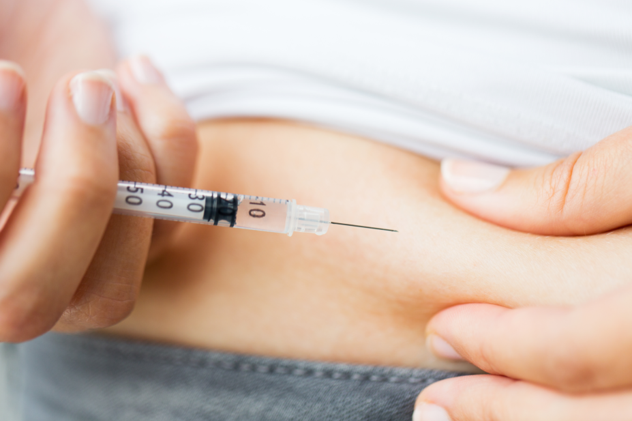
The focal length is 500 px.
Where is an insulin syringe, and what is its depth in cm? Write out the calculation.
Position in the image: (212, 207)
Edges: (18, 182), (395, 231)
Size in the image = sqrt((395 - 18)^2 + (231 - 182)^2) = 380 px
Real size ≈ 6.6 cm
Depth = focal length * real size / size in the image = 500 * 6.6 / 380 = 8.7 cm
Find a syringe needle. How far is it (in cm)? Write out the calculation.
Position in the image: (364, 226)
Edges: (329, 222), (399, 231)
Size in the image = sqrt((399 - 329)^2 + (231 - 222)^2) = 71 px
Real size ≈ 1.3 cm
Depth = focal length * real size / size in the image = 500 * 1.3 / 71 = 9.2 cm
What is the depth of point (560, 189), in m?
0.082
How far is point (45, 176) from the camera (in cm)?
6.8
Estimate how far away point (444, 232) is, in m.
0.087
